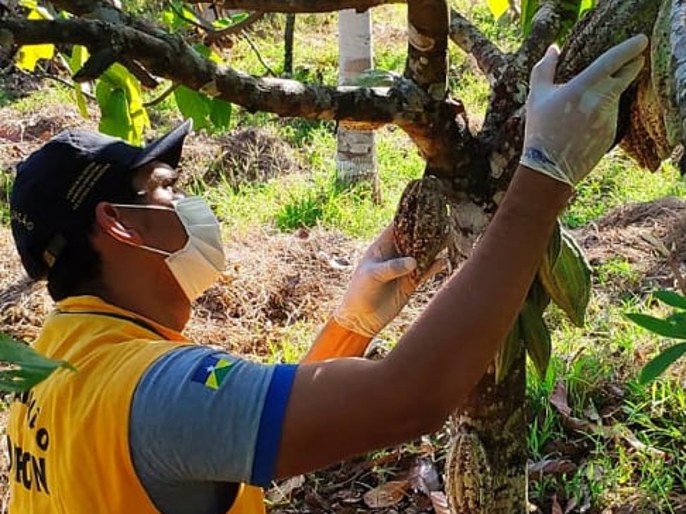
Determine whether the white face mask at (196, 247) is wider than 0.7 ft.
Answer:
No.
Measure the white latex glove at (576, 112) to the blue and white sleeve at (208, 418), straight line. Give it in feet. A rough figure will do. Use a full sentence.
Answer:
The straight-line distance between the white latex glove at (576, 112) and the blue and white sleeve at (208, 418) is 2 ft.
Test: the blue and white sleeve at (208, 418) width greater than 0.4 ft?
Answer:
Yes.
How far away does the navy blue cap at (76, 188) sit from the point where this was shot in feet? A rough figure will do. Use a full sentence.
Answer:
The z-distance from the camera to the navy blue cap at (76, 188) is 6 ft.
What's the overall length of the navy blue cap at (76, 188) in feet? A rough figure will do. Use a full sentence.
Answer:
End to end, the navy blue cap at (76, 188) spans about 1 ft.
